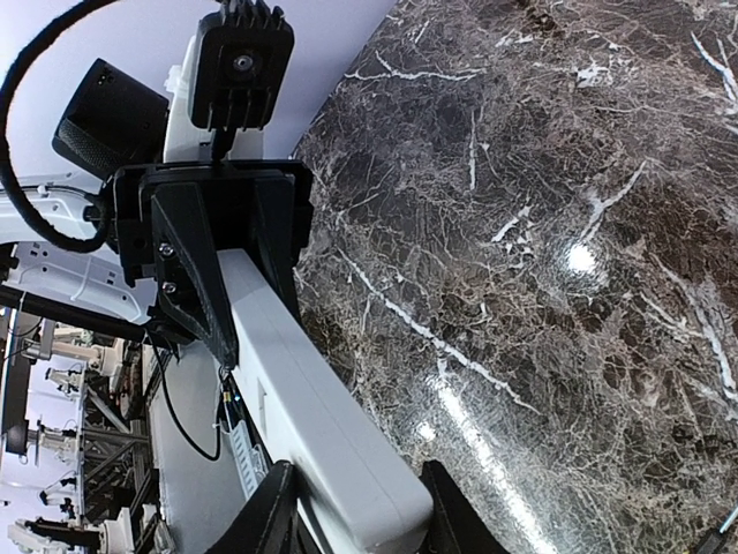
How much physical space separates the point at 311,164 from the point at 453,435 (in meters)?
0.42

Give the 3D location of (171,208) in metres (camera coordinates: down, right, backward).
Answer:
(-0.028, -0.076, -0.147)

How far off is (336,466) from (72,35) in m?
0.65

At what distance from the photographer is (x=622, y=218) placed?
213mm

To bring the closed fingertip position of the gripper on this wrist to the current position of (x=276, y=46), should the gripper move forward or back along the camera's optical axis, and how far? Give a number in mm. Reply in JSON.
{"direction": "forward", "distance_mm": 35}

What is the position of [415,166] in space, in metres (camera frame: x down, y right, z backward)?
(-0.110, 0.057, -0.378)

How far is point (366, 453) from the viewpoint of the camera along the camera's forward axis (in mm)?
82

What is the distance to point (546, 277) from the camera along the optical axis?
24.7 centimetres

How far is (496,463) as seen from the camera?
234mm

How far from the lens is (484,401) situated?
0.841ft

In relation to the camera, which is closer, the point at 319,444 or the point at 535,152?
the point at 319,444

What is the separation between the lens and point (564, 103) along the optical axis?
26.4 centimetres

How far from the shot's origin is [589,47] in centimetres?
25.1

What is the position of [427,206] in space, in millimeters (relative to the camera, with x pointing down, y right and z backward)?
(-66, 63, -353)

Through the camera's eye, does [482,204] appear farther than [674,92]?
Yes

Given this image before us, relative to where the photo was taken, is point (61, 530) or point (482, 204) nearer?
point (482, 204)

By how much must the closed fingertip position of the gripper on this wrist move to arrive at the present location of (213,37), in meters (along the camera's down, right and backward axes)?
(-0.136, -0.051, -0.021)

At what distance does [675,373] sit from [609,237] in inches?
3.76

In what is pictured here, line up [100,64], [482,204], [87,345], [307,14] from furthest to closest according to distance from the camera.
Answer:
[87,345] > [307,14] > [482,204] > [100,64]

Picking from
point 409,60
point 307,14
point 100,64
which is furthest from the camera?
point 307,14

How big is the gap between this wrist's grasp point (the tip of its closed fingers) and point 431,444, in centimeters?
20.5

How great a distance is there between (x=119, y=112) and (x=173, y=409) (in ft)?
2.32

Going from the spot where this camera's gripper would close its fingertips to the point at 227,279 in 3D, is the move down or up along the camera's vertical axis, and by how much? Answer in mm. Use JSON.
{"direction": "up", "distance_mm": 51}

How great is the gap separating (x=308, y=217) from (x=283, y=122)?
471mm

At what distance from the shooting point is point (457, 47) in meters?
0.38

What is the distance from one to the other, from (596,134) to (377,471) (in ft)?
0.90

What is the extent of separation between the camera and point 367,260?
39.5 centimetres
